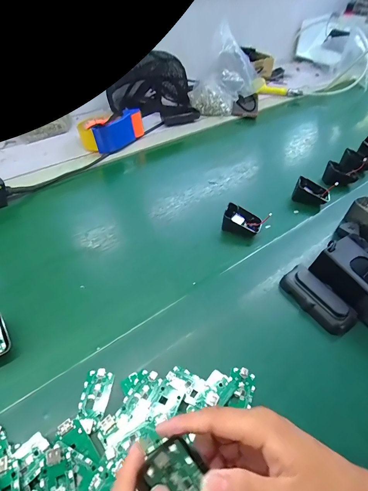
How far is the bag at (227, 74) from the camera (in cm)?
80.3
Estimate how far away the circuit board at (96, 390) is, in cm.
32.7
